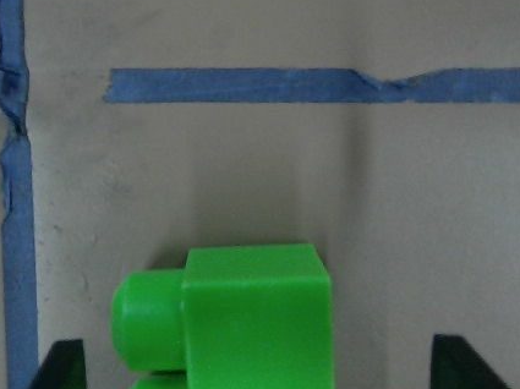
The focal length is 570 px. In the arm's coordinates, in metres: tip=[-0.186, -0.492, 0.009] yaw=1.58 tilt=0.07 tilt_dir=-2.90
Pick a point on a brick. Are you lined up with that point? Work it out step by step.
Brick: pixel (241, 343)
Where the gripper would land: (254, 350)
Gap right in the picture ≈ -0.004 m
Gap up in the picture ≈ 0.009 m
Picture right, in the arm's axes = (cos(yaw), sin(yaw)) = (cos(1.58), sin(1.58)) = (-0.009, 1.000)
Picture up, in the arm's axes = (-sin(yaw), cos(yaw)) = (-1.000, -0.009)
Move = gap right × picture right + gap up × picture up = -0.004 × (-0.009, 1.000) + 0.009 × (-1.000, -0.009) = (-0.009, -0.004) m
Target = tip + move = (-0.186, -0.492) + (-0.009, -0.004) = (-0.195, -0.496) m
Length of the move = √((-0.009)² + (-0.004)²) = 0.010 m
Lined up (within 0.02 m)? 0.010 < 0.02, so yes
